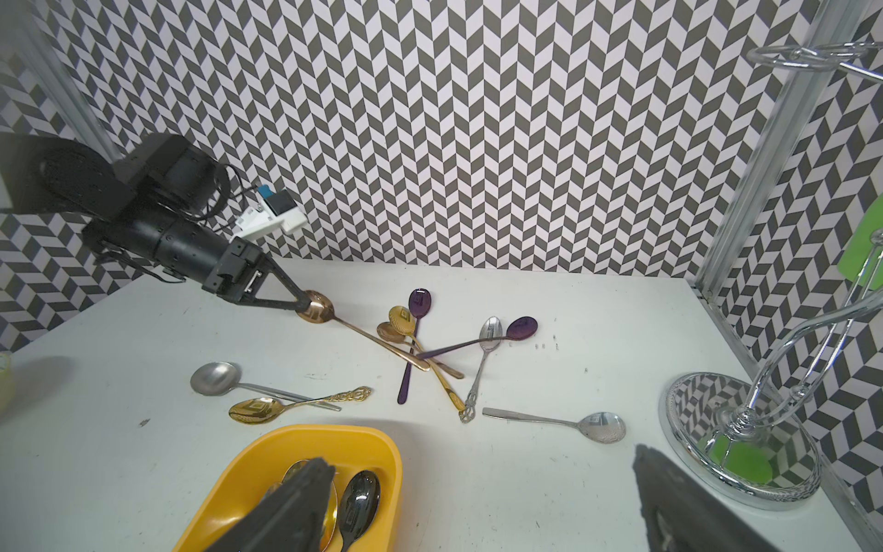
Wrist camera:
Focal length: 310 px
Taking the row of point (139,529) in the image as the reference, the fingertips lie above it.
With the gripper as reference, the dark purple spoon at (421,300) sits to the left.
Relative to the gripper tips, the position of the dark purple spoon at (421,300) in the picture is higher.
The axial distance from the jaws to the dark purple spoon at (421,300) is 38.9 centimeters.
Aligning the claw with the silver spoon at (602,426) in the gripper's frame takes 16.8 centimeters right and 22.1 centimeters down.
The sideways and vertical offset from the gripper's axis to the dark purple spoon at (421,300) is 6.8 centimeters left and 16.0 centimeters down.
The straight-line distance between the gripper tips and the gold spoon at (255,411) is 40.2 centimeters.
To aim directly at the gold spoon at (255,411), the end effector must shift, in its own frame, down.
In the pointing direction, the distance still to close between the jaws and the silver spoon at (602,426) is 20.6 centimeters.
